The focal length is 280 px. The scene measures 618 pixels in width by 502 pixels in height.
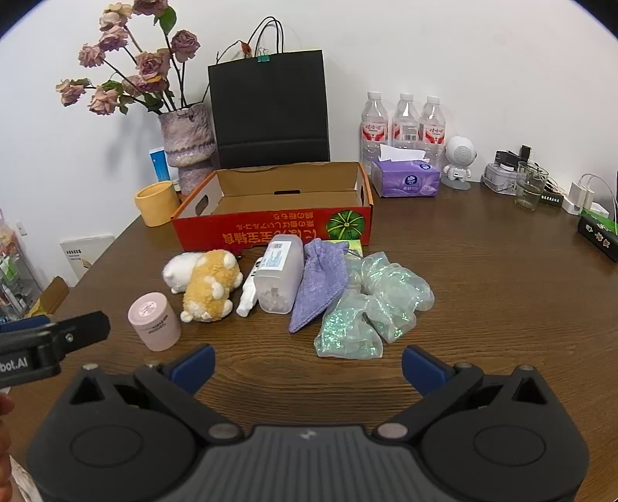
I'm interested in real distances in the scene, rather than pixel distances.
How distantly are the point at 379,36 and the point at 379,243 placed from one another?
0.517 meters

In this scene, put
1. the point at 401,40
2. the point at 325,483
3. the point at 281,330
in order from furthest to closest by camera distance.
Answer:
the point at 401,40
the point at 281,330
the point at 325,483

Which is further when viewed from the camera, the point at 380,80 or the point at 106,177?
the point at 106,177

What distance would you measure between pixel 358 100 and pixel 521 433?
73.3cm

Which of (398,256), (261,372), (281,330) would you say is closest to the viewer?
(261,372)

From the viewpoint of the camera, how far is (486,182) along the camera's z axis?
0.657 meters

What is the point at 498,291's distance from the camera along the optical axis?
349 mm

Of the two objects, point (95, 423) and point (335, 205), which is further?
point (335, 205)

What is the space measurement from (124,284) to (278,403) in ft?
1.164

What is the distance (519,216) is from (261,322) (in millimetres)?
605

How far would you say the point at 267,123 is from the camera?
551mm

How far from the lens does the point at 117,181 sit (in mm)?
784

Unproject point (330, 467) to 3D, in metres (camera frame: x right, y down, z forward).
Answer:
(0.004, 0.033, 0.043)

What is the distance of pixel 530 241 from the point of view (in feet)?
1.455

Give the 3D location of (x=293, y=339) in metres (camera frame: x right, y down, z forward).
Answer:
(-0.017, 0.068, 0.319)

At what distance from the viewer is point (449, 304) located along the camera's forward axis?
342 millimetres

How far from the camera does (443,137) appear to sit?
1.915ft

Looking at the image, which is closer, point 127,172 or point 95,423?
point 95,423

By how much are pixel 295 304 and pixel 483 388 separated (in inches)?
11.11

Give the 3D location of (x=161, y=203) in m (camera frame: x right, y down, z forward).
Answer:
(-0.325, -0.167, 0.560)

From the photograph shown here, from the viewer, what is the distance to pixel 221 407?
255mm

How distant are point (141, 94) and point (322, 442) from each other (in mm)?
794

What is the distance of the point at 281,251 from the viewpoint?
34.2 cm
